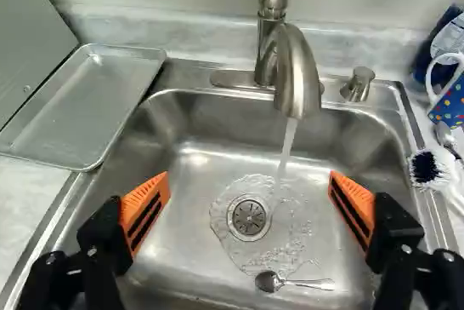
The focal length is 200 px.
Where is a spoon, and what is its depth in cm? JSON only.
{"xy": [268, 281], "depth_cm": 44.4}
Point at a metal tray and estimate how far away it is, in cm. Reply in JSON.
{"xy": [68, 125], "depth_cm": 41.7}
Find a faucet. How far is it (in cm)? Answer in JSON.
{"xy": [285, 66], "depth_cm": 21.7}
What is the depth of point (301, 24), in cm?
45.2
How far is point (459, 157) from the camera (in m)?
0.378
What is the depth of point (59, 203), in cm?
33.7
